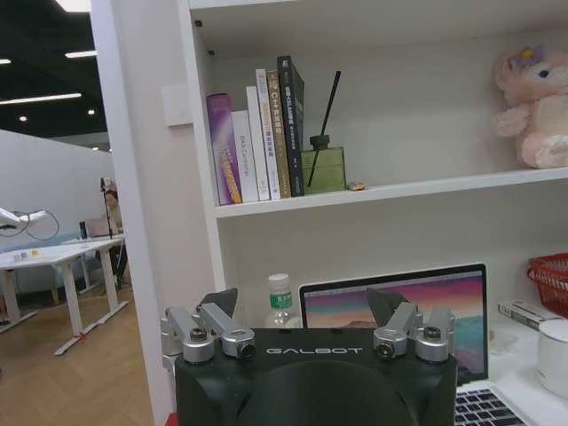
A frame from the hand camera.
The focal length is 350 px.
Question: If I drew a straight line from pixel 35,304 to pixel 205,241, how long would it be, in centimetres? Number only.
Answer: 402.3

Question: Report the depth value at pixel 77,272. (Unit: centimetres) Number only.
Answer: 414.3

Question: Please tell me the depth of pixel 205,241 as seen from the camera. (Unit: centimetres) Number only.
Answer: 84.0

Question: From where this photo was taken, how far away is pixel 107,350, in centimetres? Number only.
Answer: 257.0

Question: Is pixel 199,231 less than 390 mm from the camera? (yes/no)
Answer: no

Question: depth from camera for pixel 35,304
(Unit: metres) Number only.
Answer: 3.814

